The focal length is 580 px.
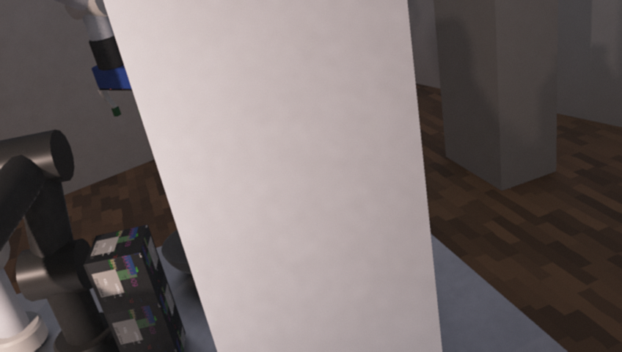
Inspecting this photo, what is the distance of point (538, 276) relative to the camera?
2.121m

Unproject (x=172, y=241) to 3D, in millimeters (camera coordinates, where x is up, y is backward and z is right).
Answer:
(-120, -1057, -252)

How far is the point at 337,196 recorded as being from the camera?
58.8 centimetres

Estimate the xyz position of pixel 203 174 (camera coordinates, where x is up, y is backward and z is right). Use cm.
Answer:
(0.2, -58.4, -10.8)

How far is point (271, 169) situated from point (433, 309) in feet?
0.803

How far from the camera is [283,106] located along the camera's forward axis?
21.56 inches

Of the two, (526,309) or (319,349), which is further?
(526,309)

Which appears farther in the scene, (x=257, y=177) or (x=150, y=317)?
(x=150, y=317)

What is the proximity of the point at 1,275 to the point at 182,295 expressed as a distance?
10.74 inches

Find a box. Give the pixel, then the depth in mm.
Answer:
(135, 292), 755 mm

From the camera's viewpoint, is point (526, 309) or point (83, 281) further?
point (526, 309)

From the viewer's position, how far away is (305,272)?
63.2cm

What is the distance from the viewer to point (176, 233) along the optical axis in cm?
106.6

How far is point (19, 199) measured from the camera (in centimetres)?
73.9

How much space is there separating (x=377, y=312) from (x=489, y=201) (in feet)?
6.964

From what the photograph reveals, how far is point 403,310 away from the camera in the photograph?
2.133ft

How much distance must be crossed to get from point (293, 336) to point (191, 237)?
0.172m

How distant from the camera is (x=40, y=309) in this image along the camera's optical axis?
100.9 centimetres
